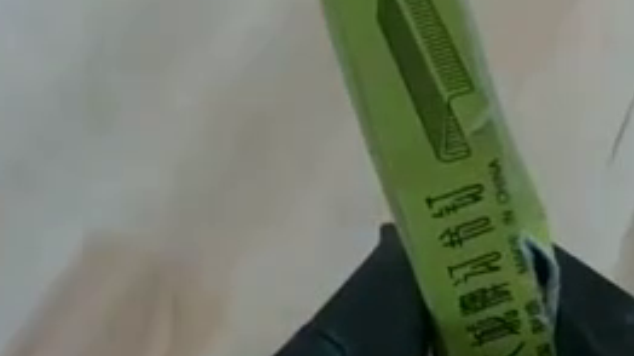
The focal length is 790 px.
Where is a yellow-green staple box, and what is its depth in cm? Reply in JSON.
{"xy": [470, 216], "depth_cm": 8.2}
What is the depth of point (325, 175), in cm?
23.2
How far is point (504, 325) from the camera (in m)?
0.08
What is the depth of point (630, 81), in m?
0.26
